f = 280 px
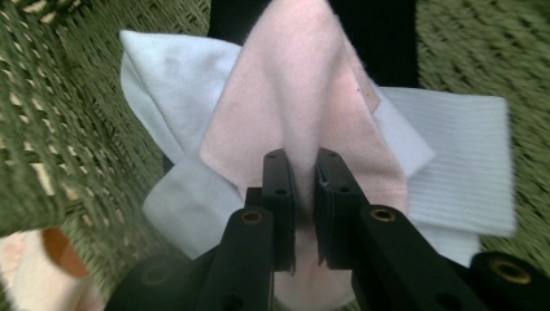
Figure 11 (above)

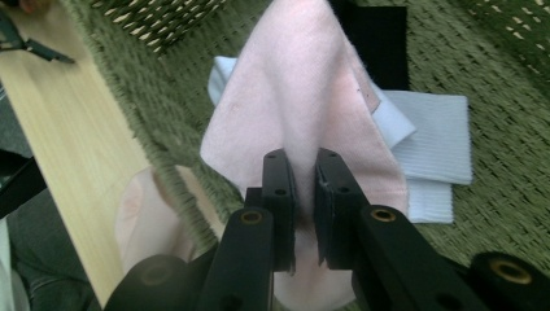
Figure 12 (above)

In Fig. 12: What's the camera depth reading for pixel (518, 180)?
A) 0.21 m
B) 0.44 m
A

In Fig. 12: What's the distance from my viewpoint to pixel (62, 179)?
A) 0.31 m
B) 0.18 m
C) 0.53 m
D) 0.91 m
A

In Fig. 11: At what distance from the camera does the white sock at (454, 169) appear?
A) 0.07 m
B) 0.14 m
B

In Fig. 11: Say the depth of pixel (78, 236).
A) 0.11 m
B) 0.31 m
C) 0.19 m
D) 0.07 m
A

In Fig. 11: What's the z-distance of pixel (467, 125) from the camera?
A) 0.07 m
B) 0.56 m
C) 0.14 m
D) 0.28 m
C

